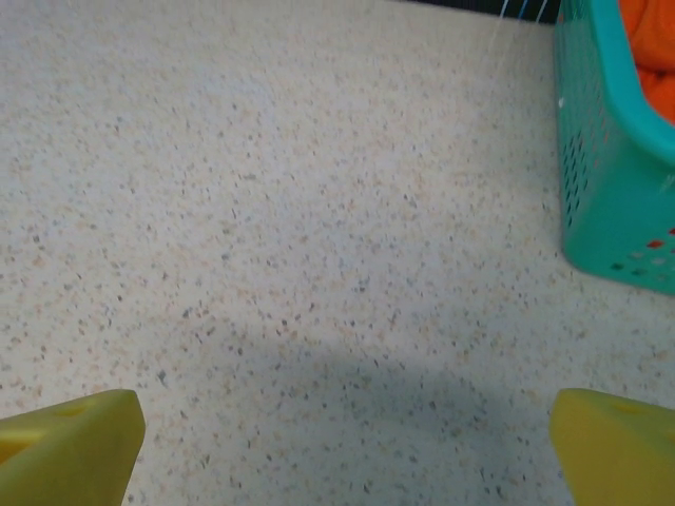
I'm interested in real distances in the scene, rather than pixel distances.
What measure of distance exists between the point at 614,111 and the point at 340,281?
0.444ft

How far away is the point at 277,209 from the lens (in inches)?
9.52

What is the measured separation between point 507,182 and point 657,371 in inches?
5.21

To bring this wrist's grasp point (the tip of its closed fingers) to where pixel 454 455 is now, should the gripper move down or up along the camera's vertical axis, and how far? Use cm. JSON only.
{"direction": "down", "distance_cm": 4.7}

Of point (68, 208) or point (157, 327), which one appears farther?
point (68, 208)

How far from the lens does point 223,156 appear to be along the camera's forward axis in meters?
0.265

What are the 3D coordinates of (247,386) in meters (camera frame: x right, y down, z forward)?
(-0.040, 0.057, 0.181)

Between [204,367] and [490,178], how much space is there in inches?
8.10

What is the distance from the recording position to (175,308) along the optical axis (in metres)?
0.201

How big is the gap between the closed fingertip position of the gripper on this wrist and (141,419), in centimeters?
4.7

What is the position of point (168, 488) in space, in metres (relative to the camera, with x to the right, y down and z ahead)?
(-0.065, 0.088, 0.156)

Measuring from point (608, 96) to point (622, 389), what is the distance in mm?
131

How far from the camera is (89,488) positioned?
2.98 inches

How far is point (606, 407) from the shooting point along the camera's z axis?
0.254 ft

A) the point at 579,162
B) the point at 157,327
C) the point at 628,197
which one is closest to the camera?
the point at 628,197

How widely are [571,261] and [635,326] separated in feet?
0.144

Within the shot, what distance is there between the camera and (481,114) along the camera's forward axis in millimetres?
308

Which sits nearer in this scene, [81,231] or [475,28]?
[81,231]

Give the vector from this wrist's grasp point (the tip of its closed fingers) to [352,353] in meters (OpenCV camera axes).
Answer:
(0.005, 0.010, 0.099)

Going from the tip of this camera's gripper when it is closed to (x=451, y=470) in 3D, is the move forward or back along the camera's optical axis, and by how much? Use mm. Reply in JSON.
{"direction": "forward", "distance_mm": 72}

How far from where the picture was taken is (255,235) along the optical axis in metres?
0.229

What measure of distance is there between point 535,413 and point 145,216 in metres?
0.223

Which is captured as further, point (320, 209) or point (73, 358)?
point (320, 209)

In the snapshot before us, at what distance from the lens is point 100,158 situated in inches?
10.14

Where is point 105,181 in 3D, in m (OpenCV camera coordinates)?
(-0.140, -0.045, 0.246)

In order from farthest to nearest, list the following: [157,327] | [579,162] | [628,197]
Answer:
[579,162] → [157,327] → [628,197]

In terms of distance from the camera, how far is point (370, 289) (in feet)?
0.699
